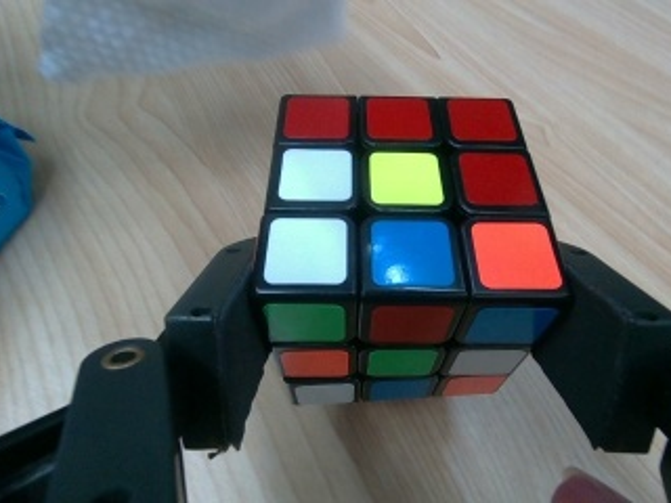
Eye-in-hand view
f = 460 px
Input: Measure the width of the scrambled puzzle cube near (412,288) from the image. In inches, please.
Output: That'd be about 1.9 in.
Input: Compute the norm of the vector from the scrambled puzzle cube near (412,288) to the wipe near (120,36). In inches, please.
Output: About 4.4 in.
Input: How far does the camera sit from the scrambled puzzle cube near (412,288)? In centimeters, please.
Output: Roughly 7.0 cm.
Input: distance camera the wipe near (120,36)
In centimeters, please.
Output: That's 12.4 cm.
